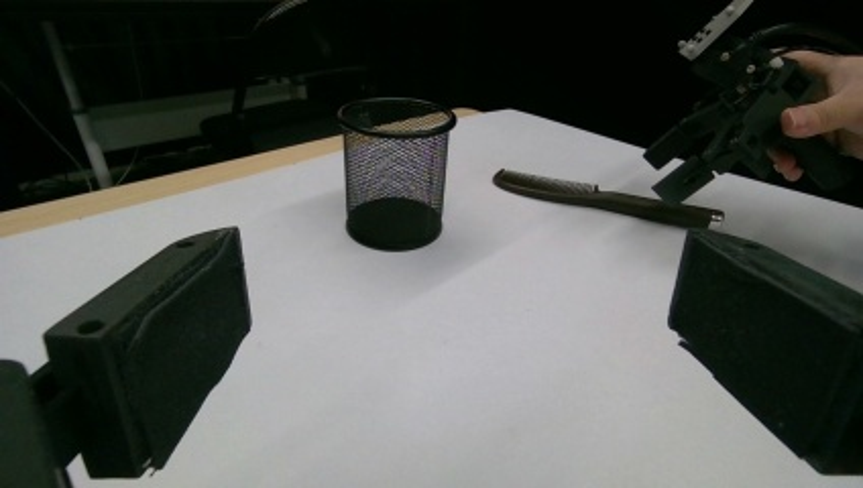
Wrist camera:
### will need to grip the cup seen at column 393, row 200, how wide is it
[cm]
Edge to edge, the cup seen at column 393, row 200 spans 7.6 centimetres.

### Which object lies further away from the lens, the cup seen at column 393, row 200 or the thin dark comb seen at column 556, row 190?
Of the cup seen at column 393, row 200 and the thin dark comb seen at column 556, row 190, the one sitting further away is the thin dark comb.

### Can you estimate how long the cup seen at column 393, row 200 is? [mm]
Measured along its longest side, the cup seen at column 393, row 200 is about 126 millimetres.

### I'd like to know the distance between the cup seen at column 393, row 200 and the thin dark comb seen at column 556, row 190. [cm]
Going straight from the cup seen at column 393, row 200 to the thin dark comb seen at column 556, row 190 covers 19.1 centimetres.

